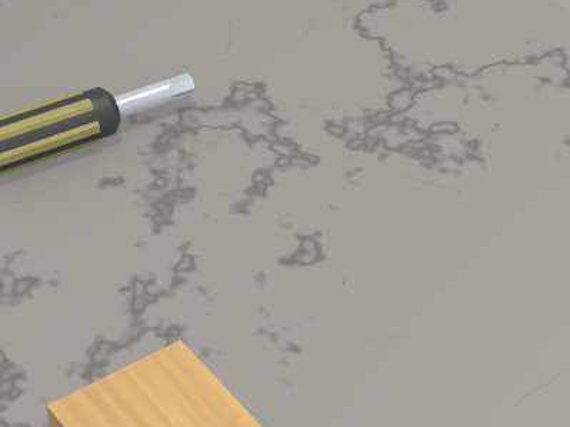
[request] Judging from the image, how far is the screwdriver located at x=59, y=126 from the spot at x=270, y=297? A rough figure will do.
[reply] 110 millimetres.
[request] The spot at x=240, y=387 is how far from the camera? A rough figure will do.
[reply] 654 millimetres.
[request] Does the gap between the lens and the screwdriver located at x=59, y=126 exceed 1600 millimetres?
[reply] No.
[request] The spot at x=165, y=413 — depth? A rough figure will do.
[reply] 583 millimetres.
